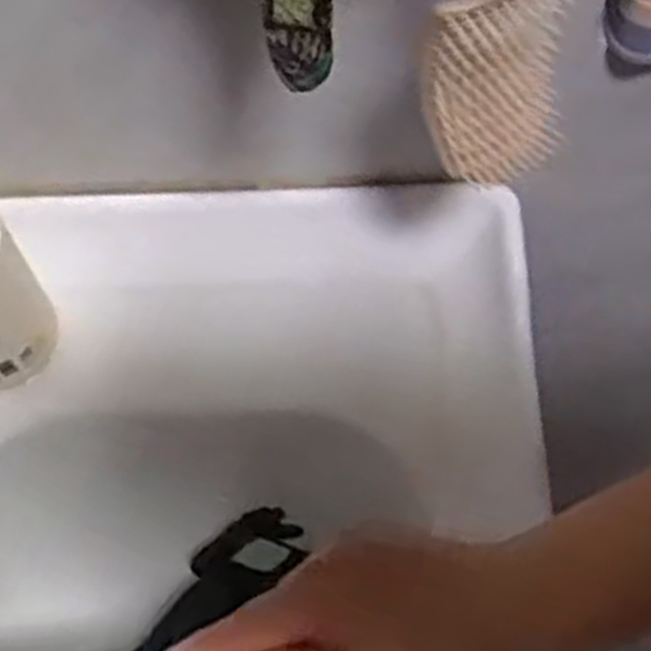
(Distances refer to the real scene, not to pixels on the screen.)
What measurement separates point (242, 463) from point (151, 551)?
8.9cm

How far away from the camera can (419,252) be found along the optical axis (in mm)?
692

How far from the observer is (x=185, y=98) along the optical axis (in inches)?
24.95

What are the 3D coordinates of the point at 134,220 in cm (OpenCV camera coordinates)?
(-12.7, -7.1, 70.5)

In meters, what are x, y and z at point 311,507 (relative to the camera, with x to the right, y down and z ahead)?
(-0.009, 0.119, 0.720)

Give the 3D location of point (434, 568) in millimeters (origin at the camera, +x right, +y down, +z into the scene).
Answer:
(44, 96, 439)

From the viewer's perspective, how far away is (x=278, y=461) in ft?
2.327

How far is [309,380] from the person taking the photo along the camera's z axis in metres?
0.694

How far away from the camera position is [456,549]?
447mm

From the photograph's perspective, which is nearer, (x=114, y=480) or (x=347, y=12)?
(x=347, y=12)

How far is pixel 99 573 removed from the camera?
2.391 ft

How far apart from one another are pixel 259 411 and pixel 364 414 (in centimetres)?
6.7

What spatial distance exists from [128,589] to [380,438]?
203mm

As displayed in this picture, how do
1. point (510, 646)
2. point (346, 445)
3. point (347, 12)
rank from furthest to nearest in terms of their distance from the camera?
point (346, 445) > point (347, 12) > point (510, 646)

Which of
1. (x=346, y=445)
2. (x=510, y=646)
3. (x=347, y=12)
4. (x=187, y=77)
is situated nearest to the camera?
(x=510, y=646)

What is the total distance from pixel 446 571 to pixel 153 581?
34.6cm

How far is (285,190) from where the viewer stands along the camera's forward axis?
701 millimetres

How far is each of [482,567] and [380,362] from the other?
0.876 ft

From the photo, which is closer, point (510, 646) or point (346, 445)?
point (510, 646)

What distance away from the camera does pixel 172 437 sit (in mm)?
705

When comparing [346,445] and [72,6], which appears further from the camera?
[346,445]

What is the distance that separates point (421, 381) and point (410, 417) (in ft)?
0.077

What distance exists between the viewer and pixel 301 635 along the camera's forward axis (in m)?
0.432
